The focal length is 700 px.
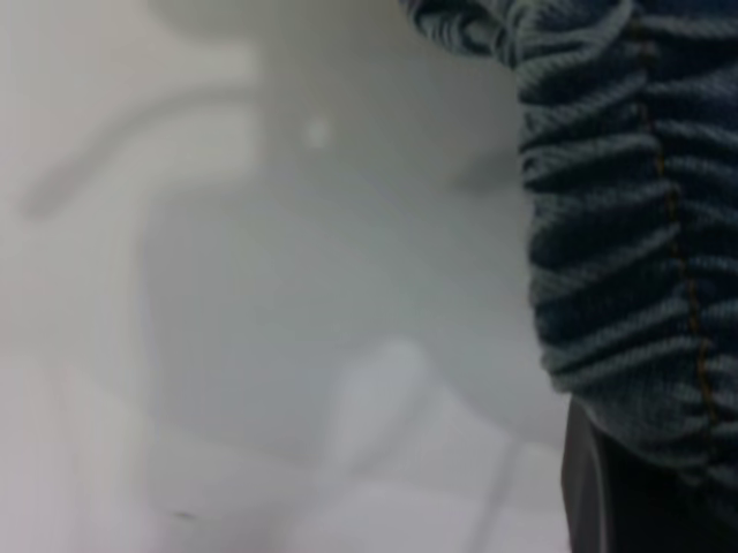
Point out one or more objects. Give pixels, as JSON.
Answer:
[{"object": "waistband", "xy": [612, 229]}]

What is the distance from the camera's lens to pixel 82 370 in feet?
0.707

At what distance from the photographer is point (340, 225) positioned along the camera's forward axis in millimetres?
216

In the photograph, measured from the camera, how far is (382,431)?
0.237 meters

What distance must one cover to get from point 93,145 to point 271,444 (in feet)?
0.350

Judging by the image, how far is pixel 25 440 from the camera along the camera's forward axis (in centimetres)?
21.8

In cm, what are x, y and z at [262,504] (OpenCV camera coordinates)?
(-3.8, 7.3, 23.7)

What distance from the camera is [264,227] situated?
0.696 feet

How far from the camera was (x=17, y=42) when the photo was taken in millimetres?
188

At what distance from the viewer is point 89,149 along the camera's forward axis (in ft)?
0.652

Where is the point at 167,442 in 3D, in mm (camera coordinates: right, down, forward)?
(-66, 50, 226)

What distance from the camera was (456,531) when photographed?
0.252 meters

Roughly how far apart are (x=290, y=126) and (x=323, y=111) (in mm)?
11

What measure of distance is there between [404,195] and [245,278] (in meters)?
0.055

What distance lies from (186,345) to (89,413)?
36mm
